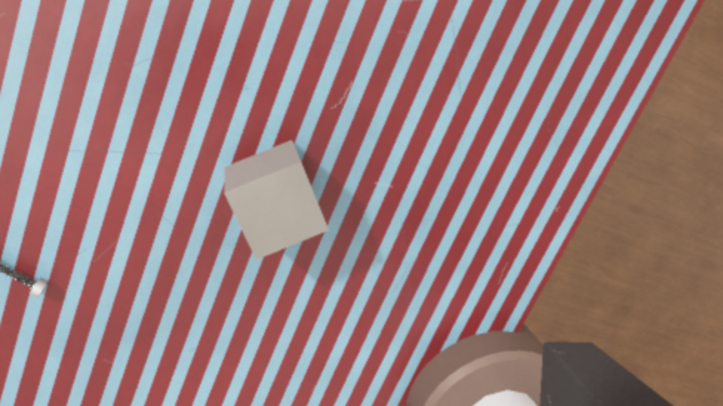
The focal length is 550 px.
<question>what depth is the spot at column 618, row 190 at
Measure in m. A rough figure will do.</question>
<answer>about 1.10 m</answer>
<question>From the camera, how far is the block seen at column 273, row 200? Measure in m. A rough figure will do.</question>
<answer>about 0.21 m</answer>
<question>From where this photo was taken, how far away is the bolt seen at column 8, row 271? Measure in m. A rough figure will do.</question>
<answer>about 0.22 m</answer>
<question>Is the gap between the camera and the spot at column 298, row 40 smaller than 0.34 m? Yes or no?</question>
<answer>yes</answer>
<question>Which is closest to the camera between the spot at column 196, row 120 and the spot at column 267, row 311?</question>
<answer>the spot at column 196, row 120</answer>
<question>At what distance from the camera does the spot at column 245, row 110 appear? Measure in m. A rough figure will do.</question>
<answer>about 0.22 m</answer>
